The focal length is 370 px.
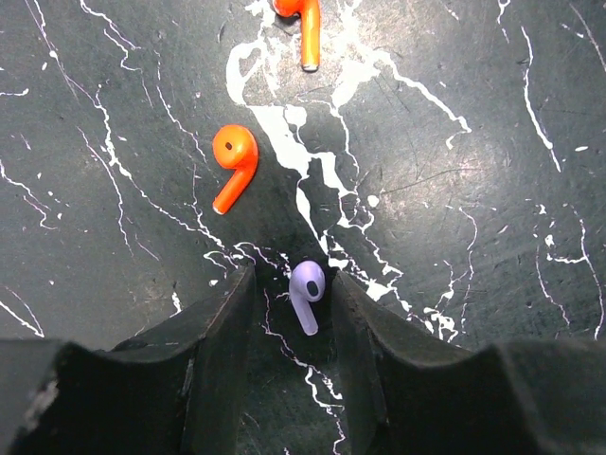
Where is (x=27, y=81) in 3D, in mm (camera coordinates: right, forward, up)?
(-97, 133, 54)

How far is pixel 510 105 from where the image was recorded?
134mm

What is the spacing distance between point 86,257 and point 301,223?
8.9 cm

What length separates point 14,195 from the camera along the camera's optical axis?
14.4 centimetres

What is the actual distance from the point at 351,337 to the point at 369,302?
0.015 metres

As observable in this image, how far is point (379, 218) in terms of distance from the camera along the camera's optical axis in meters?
0.145

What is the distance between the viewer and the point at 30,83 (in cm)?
13.3

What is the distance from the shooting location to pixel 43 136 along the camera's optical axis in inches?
5.43

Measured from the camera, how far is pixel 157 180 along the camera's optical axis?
0.142m

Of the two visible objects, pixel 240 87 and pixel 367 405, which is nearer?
pixel 367 405

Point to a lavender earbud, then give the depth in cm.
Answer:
(306, 289), 14.3 cm

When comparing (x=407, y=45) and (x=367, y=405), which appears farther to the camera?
(x=407, y=45)

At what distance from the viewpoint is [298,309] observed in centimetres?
14.9

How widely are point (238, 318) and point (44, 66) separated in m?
0.114

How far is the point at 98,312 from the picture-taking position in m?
0.156

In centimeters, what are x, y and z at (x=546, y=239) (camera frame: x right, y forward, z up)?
(10.0, 14.7, -0.4)

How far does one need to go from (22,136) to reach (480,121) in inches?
6.72

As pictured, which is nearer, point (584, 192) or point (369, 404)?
point (369, 404)
